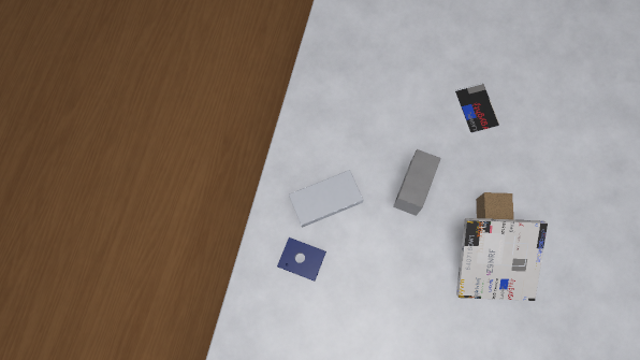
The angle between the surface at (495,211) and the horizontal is 0°.
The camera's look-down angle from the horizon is 73°.
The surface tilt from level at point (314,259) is 0°.
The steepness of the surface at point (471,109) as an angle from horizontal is 0°.
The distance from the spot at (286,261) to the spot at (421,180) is 25cm.
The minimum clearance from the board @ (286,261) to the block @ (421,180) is 14cm.
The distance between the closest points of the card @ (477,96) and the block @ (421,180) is 10cm.
